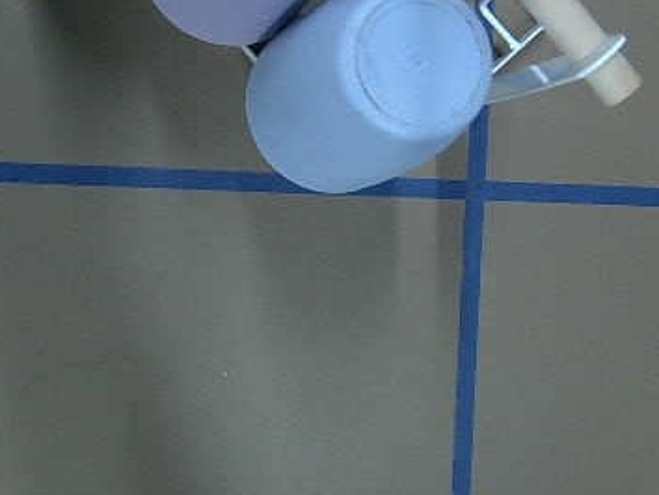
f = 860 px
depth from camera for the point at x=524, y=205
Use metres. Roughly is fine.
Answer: Approximately 0.44m.
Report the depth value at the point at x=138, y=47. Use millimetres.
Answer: 411mm or so.
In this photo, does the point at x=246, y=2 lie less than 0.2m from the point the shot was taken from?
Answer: no
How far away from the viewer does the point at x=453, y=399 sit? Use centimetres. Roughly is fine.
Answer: It's about 45cm away.
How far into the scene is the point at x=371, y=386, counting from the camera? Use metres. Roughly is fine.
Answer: Close to 0.45m.
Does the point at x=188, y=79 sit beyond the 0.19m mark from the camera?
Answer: yes
